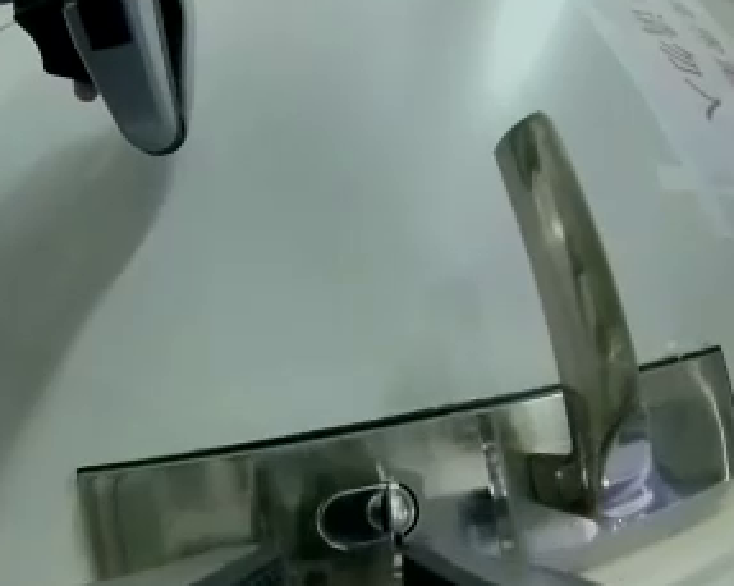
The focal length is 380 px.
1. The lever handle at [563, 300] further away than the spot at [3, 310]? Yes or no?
no
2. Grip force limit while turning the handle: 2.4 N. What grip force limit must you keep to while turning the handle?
2.4 N
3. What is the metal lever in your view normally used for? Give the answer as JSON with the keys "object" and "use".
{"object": "metal lever", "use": "opening a door"}
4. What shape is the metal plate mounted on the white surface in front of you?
It is a long, flat rectangle.
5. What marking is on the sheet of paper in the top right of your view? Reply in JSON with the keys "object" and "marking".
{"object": "sheet of paper", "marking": "dark written characters"}
